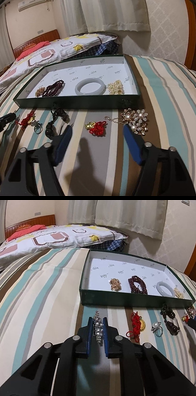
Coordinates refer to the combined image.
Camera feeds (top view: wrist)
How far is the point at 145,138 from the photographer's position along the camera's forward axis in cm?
11.5

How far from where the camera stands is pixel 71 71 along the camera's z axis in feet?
1.04

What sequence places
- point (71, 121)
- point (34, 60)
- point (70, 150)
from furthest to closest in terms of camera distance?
point (34, 60), point (71, 121), point (70, 150)

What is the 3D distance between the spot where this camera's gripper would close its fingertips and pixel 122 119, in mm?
44

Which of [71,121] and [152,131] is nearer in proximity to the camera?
[152,131]

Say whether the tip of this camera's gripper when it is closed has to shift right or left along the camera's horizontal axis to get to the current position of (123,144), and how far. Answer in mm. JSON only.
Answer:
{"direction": "right", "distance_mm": 36}

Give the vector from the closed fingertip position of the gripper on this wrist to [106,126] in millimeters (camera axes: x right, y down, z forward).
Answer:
(14, 2, 16)

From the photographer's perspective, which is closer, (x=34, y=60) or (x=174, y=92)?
(x=174, y=92)

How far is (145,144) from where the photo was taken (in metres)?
0.07

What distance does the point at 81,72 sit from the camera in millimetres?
292

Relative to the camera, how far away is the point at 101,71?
28.0cm

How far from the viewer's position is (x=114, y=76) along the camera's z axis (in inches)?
9.79

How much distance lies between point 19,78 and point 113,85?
0.62 metres

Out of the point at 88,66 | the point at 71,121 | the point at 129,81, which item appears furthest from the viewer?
the point at 88,66

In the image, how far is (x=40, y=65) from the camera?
57.8 centimetres

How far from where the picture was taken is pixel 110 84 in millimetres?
207

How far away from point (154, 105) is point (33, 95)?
0.33 m

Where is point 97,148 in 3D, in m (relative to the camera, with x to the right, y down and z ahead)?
(0.000, 0.071, 0.117)

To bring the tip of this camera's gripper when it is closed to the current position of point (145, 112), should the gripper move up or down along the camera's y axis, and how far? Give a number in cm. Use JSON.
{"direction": "up", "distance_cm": 1.9}

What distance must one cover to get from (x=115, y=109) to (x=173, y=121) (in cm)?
11.7

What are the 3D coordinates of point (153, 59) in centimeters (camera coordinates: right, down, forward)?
(23.6, -16.5, 31.7)

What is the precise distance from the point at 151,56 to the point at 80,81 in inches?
30.25

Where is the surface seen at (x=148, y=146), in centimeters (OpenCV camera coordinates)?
(4.7, 4.3, 6.6)

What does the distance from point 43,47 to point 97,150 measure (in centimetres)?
207.8

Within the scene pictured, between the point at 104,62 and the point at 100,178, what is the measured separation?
324mm

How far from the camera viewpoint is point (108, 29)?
0.75 m

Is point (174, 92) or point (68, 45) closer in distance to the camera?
point (174, 92)
